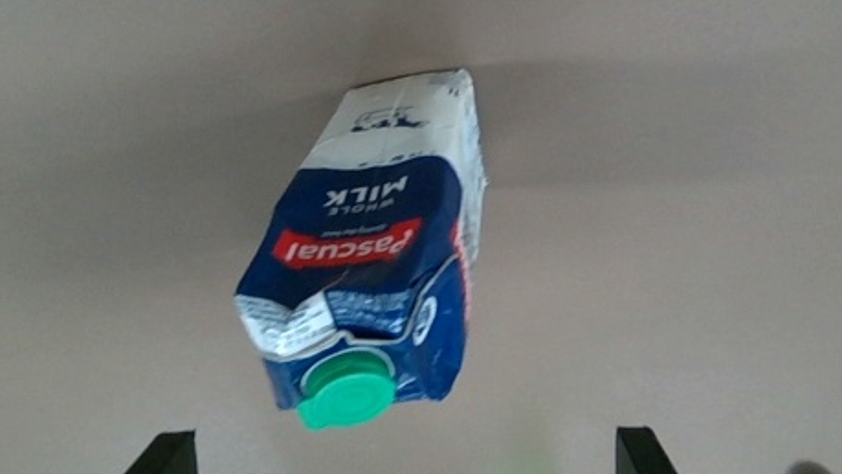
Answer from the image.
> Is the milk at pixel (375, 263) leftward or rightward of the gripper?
Left.
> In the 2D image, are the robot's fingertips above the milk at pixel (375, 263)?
No.
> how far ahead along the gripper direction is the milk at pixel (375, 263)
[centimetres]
Estimated 8.8 centimetres.
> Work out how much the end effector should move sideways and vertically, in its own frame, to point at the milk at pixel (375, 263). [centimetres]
Go 1.6 centimetres left and 2.1 centimetres up.
